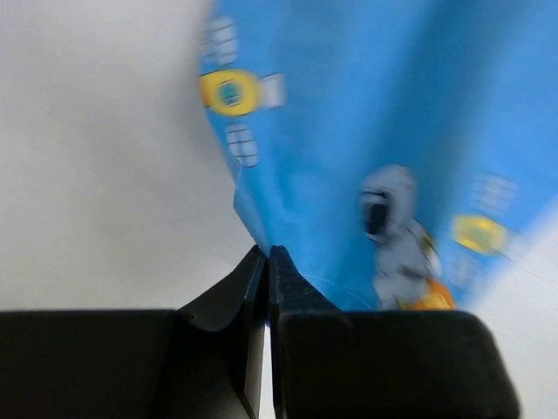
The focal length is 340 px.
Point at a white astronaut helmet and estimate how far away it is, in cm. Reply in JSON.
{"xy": [388, 196], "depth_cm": 19.8}
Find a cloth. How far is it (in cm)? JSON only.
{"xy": [386, 128], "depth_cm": 18.5}
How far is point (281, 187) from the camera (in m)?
0.183
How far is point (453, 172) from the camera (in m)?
0.195
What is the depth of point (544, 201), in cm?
19.9
